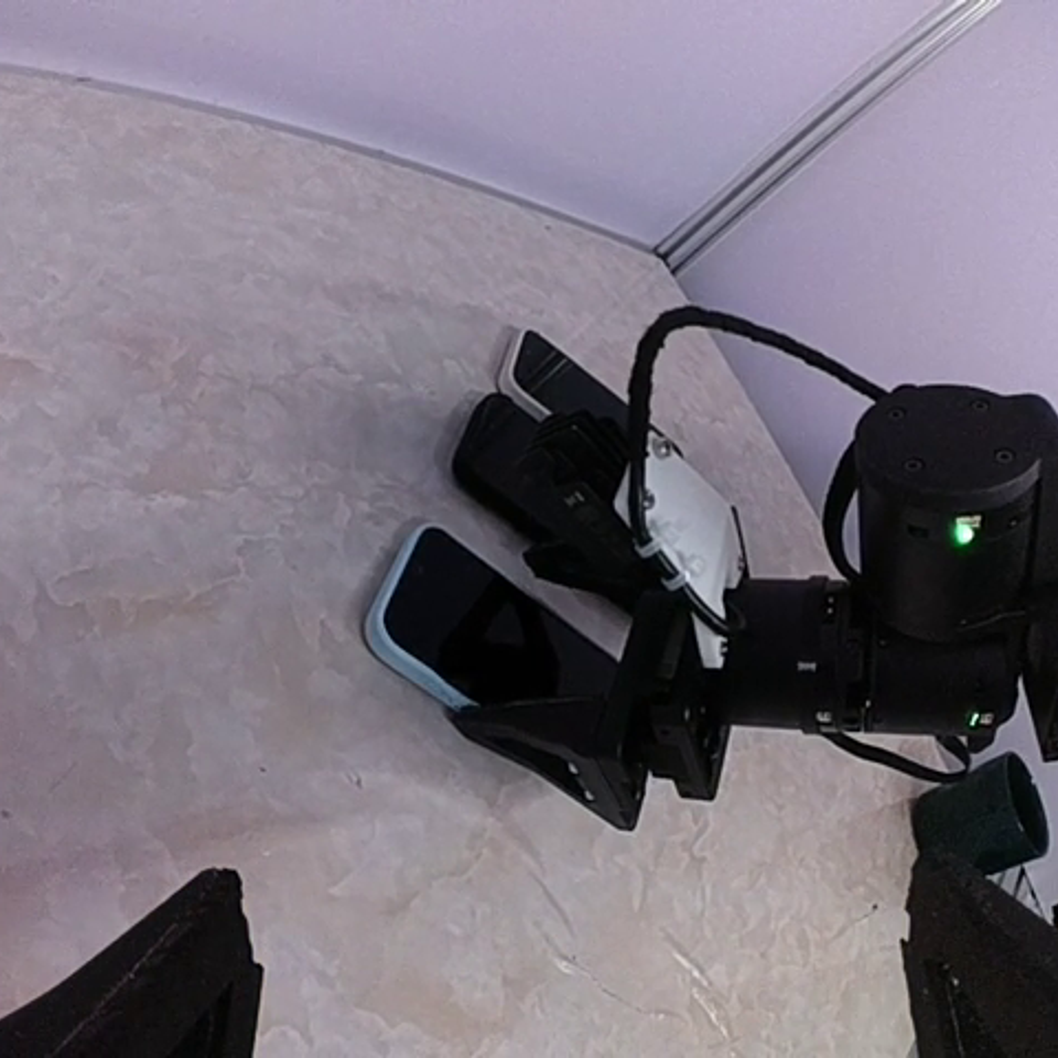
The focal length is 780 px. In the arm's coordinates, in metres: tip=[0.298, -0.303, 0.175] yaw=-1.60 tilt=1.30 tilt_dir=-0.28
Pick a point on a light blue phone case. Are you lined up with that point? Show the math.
Light blue phone case: at (378, 638)
Where the gripper would land if lowered straight down: (209, 994)
Error right in the image: about 0.037 m
Error up in the image: about 0.145 m
Image right, in the arm's axes = (cos(yaw), sin(yaw)) = (cos(-1.60), sin(-1.60)) = (-0.029, -1.000)
Image up, in the arm's axes = (-sin(yaw), cos(yaw)) = (1.000, -0.029)
Move = error right * image right + error up * image up = 0.037 * (-0.029, -1.000) + 0.145 * (1.000, -0.029) = (0.144, -0.041) m
Target = tip + move = (0.298, -0.303) + (0.144, -0.041) = (0.442, -0.344) m
Distance to move = sqrt(0.144^2 + (-0.041)^2) = 0.150 m
Lined up (within 0.02 m)? 0.150 >= 0.02, so no
